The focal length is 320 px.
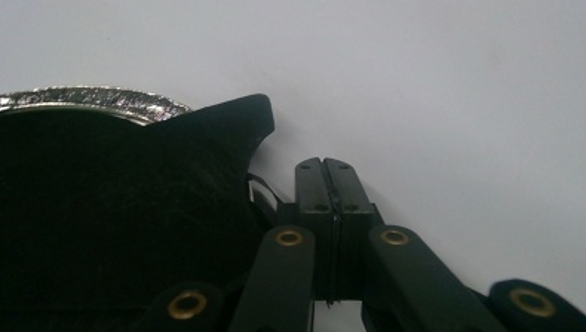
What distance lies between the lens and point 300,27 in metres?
0.153

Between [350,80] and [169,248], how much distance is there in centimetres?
9.8

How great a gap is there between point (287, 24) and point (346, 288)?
0.410 ft

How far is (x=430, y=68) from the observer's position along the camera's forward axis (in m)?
0.141

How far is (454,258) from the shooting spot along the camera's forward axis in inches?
4.22

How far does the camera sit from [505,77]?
0.139m

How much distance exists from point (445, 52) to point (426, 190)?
6.9 cm

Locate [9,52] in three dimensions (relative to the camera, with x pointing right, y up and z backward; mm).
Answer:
(-133, 53, -150)

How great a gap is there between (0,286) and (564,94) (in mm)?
209

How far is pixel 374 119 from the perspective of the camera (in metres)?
0.131

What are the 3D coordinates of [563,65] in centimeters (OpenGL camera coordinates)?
(11.9, 4.4, -14.1)

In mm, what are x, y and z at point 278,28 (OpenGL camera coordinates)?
(-7, 65, -153)

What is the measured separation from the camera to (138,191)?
0.309 feet

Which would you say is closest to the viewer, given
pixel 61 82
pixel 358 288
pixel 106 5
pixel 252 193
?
pixel 358 288

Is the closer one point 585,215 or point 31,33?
point 585,215

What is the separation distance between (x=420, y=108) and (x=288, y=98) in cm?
5.5

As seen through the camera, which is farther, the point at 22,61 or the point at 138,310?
the point at 22,61

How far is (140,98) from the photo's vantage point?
11.5cm

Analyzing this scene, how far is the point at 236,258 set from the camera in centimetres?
8.7

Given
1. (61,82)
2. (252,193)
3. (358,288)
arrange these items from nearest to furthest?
(358,288), (252,193), (61,82)

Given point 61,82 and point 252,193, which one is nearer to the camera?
point 252,193

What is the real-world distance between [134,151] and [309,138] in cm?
6.2

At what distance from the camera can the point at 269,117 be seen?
0.357 ft
